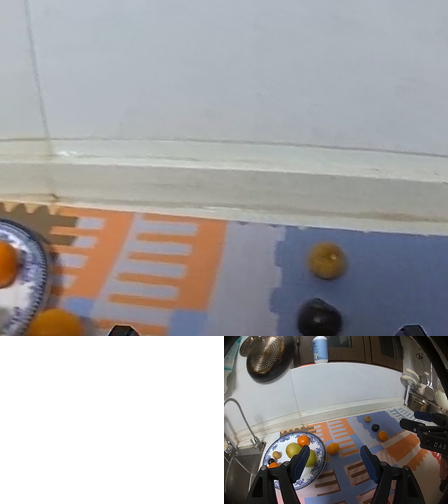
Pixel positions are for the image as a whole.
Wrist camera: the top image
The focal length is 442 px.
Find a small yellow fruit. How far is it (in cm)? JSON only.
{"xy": [327, 260], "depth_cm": 32.6}
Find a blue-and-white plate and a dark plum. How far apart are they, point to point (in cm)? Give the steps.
Blue-and-white plate: at (32, 292), depth ≈ 29.5 cm
Dark plum: at (319, 319), depth ≈ 27.4 cm
Offset in the image plane ≈ 21.0 cm
Depth offset = 29.5 − 27.4 = 2.1 cm
Straight-line distance = √(offset in the image plane² + depth offset²) = √(21.0² + 2.1²) = 21.1 cm
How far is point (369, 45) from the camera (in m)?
0.33
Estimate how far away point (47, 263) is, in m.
0.32
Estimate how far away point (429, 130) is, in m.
0.37
